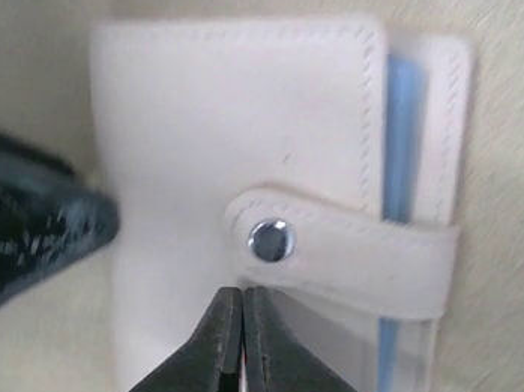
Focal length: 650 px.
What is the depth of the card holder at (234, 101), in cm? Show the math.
True size ~ 8.0 cm
Edge pixels: (111, 192), (451, 219)
Size in pixels = sqrt((451 - 111)**2 + (219 - 192)**2) = 341 px
Distance = focal length * true size / size in pixels = 650 * 8.0 / 341 = 15.2 cm
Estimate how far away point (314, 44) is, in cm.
13.4
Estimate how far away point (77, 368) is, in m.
0.198
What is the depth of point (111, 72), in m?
0.147
